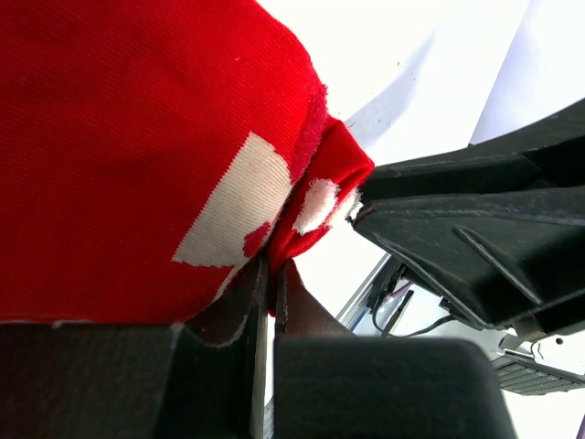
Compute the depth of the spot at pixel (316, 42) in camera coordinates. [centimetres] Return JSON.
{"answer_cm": 12.4}
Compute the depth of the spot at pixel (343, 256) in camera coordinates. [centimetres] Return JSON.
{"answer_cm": 27.3}
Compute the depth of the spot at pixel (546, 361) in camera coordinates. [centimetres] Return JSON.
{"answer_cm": 66.2}
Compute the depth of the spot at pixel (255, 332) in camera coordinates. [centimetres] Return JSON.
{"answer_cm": 7.4}
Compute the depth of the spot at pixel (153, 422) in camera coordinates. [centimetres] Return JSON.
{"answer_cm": 3.0}
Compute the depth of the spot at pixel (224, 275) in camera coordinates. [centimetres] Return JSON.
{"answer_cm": 10.4}
